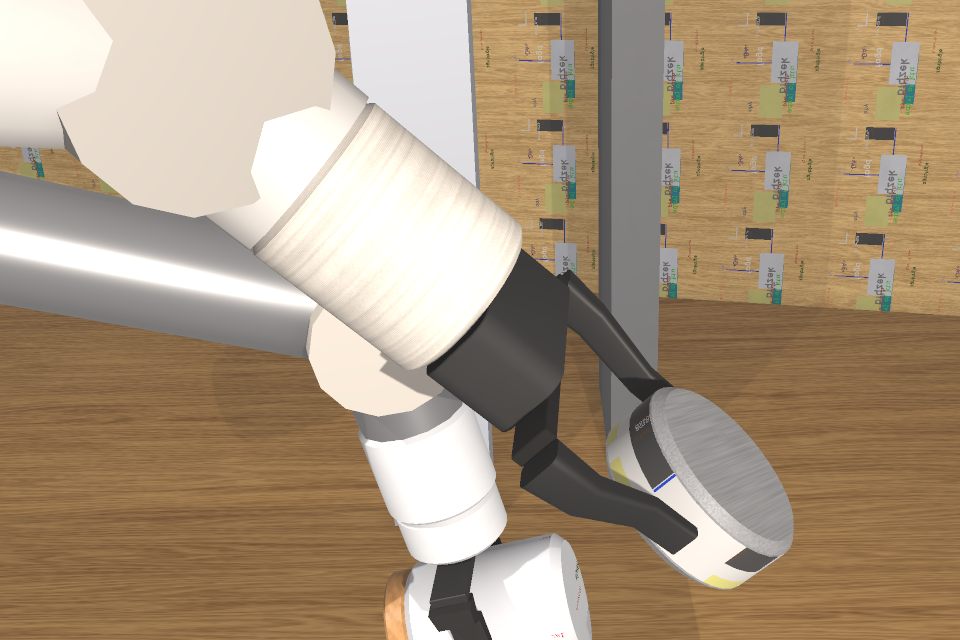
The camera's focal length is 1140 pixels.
Of the point at (x=786, y=92) and the can at pixel (x=704, y=485), which lies nearer to the camera? Answer: That would be the can at pixel (x=704, y=485).
Need depth of the point at (x=280, y=525) from the camera. Answer: About 2.34 m.
From this vantage point, how far off is the point at (x=374, y=513)? Answer: Roughly 2.36 m from the viewpoint.
